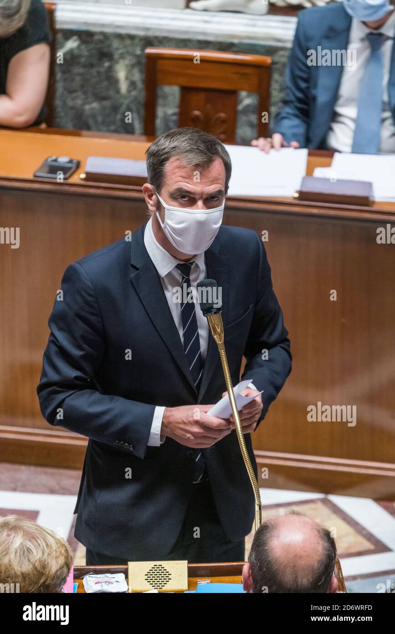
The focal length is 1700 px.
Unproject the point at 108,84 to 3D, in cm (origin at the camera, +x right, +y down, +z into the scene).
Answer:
(-61, -159, 1159)

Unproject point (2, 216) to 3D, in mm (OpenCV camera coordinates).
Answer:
(-870, -448, 7574)

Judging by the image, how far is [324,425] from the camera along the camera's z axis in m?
7.81

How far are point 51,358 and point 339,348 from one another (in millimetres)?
3410

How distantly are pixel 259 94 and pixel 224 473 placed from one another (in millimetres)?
4312

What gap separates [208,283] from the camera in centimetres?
404

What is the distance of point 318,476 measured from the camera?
7.94 meters

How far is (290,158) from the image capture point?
7848 mm

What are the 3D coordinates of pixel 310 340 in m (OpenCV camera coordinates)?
(0.50, 0.10, 7.57)

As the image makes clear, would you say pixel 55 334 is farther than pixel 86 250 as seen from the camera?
No

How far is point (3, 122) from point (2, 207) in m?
1.05

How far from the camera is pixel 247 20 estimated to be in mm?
11234

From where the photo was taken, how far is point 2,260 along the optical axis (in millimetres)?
7664

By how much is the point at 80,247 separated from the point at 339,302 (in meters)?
1.18

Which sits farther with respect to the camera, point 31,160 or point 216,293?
point 31,160

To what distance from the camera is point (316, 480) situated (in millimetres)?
7965

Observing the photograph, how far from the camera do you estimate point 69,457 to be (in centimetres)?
815

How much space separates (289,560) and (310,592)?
0.08m

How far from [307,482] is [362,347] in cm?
82

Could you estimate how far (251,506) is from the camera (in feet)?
15.9
